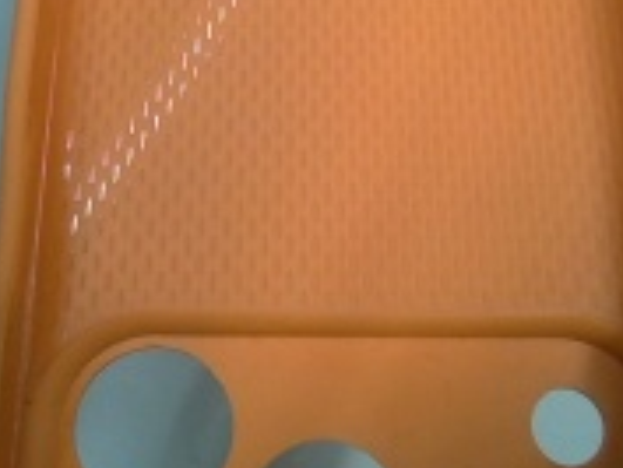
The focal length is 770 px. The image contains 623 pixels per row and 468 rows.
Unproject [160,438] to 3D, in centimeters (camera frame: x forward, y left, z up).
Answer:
(15.3, 3.0, -4.0)

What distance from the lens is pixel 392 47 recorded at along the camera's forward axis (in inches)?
3.31

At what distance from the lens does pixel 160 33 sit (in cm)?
8.2

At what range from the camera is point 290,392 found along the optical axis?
2.92 inches

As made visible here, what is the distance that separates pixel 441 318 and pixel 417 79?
0.026 metres

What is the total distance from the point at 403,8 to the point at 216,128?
2.5cm

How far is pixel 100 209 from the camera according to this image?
0.077 metres

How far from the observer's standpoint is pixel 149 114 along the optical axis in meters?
0.080

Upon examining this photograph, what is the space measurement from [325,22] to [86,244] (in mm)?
35

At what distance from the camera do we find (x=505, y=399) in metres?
0.076

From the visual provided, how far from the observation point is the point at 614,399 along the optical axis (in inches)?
3.02

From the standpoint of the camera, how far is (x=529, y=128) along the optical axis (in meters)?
0.083

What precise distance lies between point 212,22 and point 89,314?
0.112ft

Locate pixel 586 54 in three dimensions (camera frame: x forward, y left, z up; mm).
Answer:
(85, -30, 20)

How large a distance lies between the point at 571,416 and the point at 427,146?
0.107m

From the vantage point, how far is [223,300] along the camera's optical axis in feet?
0.249

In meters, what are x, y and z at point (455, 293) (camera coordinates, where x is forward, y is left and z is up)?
(0.078, -0.014, -0.006)
